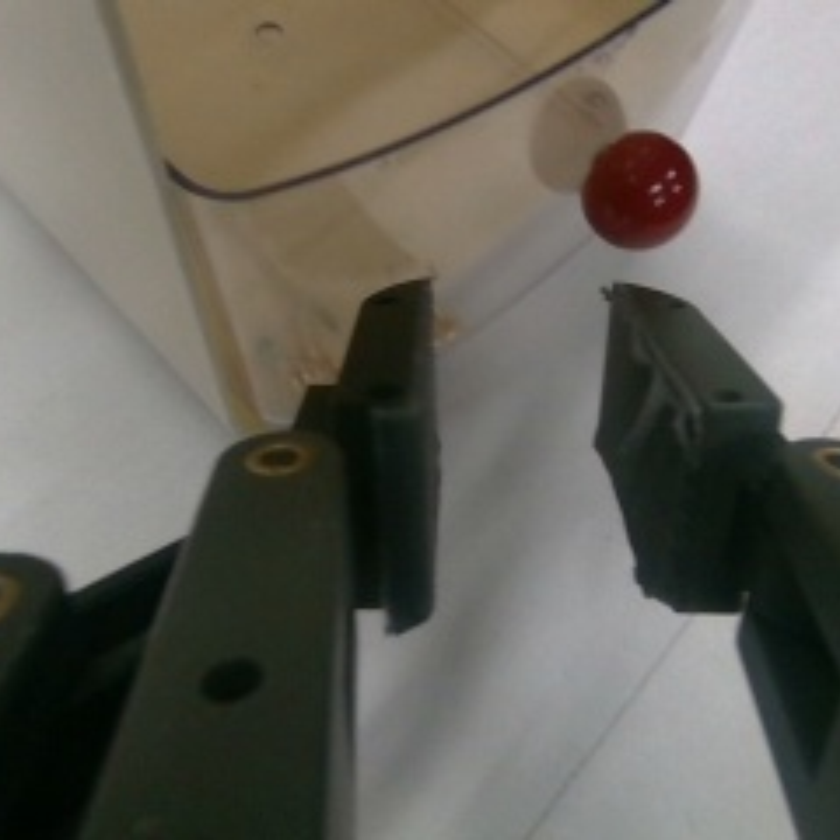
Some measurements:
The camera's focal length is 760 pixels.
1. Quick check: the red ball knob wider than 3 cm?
no
